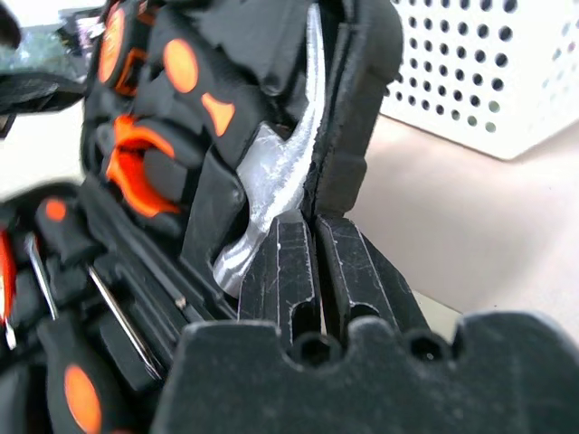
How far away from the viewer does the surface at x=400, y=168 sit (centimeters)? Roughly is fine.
The depth is 25 cm.
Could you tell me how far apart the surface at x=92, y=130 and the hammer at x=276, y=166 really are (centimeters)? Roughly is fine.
Straight line: 19 cm.
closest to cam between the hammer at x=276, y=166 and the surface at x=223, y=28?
The hammer at x=276, y=166, I think.
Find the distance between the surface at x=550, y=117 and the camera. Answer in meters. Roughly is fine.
About 0.24 m.
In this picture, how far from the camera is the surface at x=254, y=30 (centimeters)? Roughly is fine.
That's 12 cm.
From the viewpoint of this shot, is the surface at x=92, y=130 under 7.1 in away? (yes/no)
no
